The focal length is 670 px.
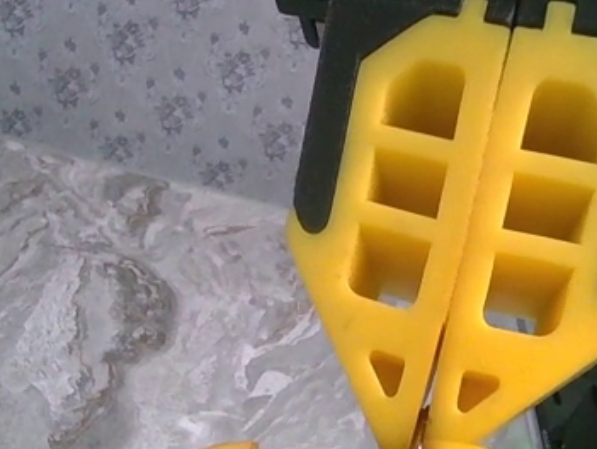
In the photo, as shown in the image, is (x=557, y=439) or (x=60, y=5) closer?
(x=557, y=439)

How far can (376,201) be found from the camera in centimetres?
9.8

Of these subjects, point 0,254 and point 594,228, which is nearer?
point 594,228

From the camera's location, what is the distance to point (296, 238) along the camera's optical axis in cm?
9.5

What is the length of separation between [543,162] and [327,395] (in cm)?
42.5

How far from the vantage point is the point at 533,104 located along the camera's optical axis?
90 mm

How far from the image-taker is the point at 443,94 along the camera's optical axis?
0.313 ft

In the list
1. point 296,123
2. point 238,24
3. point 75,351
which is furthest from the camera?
point 296,123

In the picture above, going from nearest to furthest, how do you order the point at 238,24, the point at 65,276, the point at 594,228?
the point at 594,228
the point at 65,276
the point at 238,24

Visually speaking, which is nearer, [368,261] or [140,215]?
[368,261]

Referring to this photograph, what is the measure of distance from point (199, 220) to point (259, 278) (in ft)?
0.305

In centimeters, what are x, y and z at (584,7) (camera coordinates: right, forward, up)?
(3.8, 8.6, 2.9)

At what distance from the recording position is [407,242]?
0.303ft

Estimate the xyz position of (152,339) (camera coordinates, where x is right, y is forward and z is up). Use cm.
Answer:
(-10.8, 49.9, -8.5)

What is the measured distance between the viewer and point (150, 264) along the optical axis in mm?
568

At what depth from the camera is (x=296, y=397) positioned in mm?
483

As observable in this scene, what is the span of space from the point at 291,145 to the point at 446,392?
0.654 meters

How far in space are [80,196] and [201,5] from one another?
0.724ft

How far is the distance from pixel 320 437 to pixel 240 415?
0.057 m

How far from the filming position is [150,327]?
50.8 centimetres

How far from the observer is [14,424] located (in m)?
0.417

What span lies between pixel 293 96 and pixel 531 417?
1.282 feet

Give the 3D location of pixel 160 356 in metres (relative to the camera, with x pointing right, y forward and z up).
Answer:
(-0.099, 0.488, -0.095)
